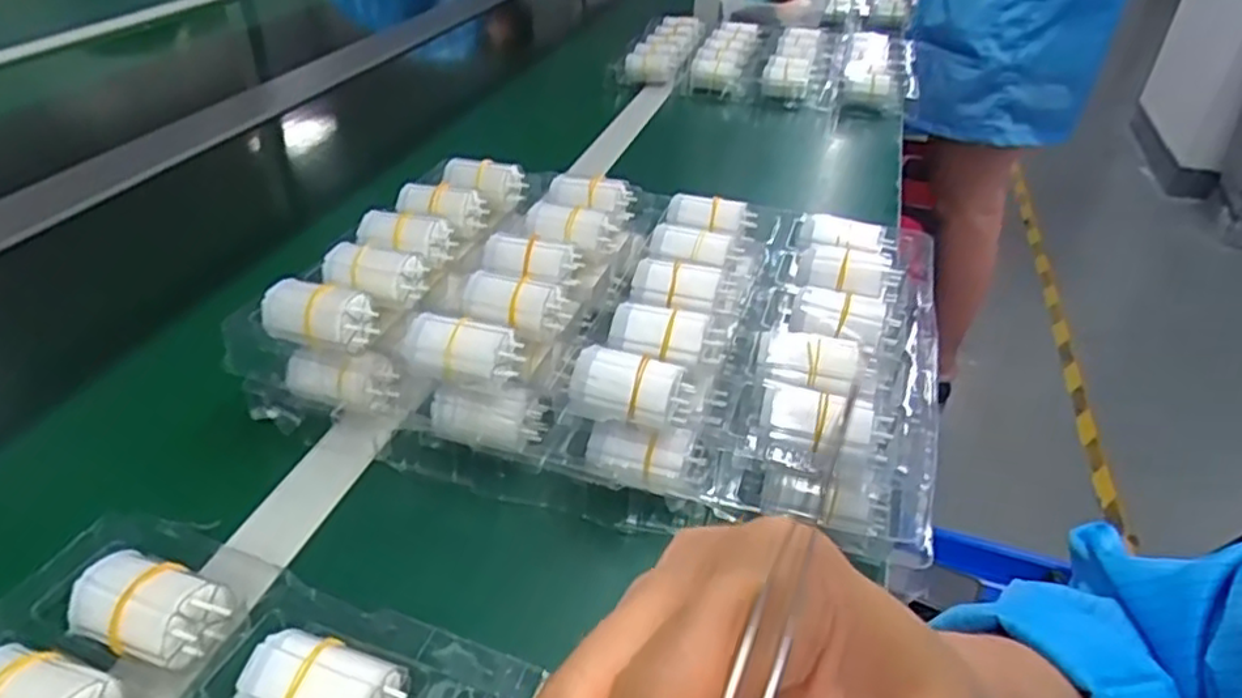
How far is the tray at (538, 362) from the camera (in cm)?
51.2
